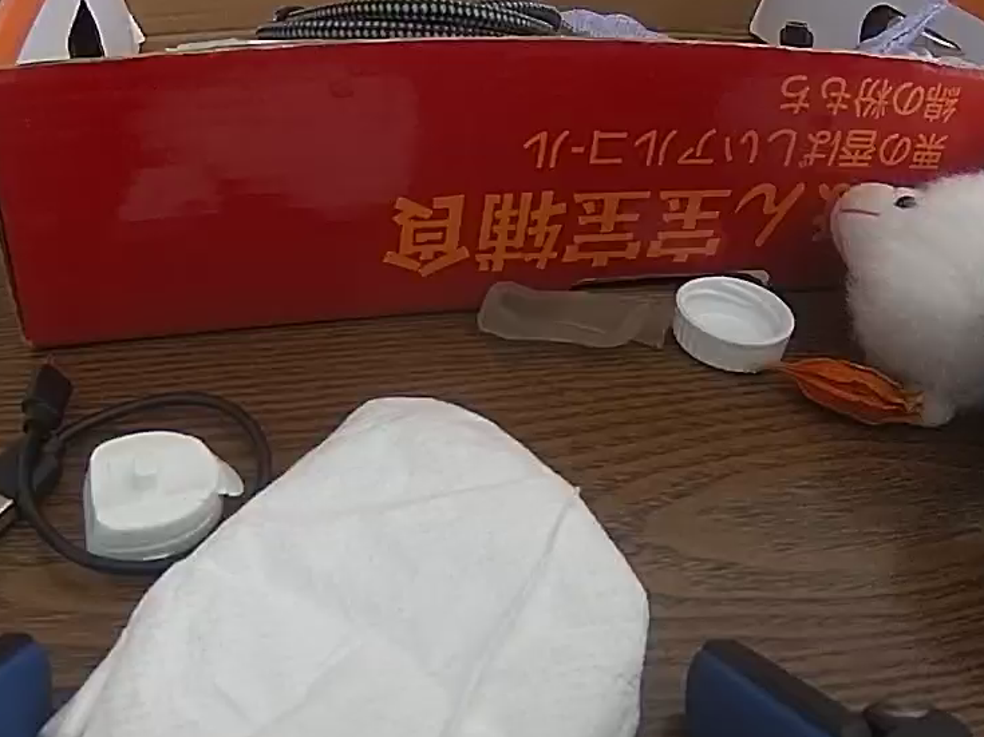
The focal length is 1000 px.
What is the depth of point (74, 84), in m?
0.19
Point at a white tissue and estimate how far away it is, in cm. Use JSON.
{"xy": [390, 674], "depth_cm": 14.0}
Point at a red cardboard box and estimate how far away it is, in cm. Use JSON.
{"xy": [181, 174], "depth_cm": 20.5}
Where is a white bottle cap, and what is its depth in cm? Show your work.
Location: (151, 494)
Opposite edges: (83, 494), (234, 494)
Size in the image = 234 - 83 = 151 px
True size ≈ 2.8 cm
Depth = focal length * true size / size in the image = 1000 * 2.8 / 151 = 18.5 cm
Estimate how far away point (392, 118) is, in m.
0.20
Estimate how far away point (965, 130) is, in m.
0.23
